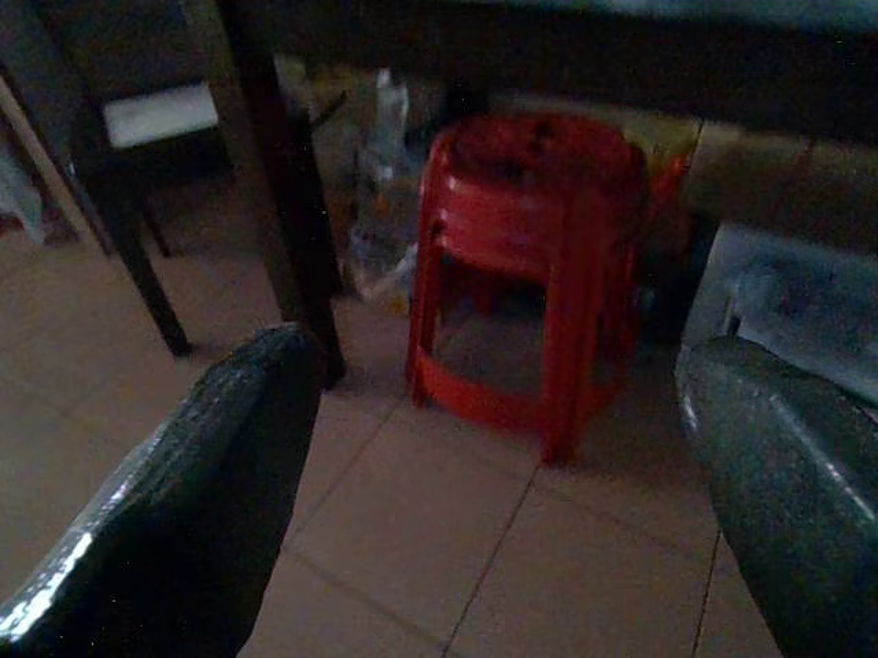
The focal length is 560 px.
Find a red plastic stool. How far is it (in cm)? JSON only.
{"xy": [535, 198], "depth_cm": 64.8}
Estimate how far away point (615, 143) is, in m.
0.747
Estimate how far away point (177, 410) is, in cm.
7.0
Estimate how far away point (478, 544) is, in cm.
81.5
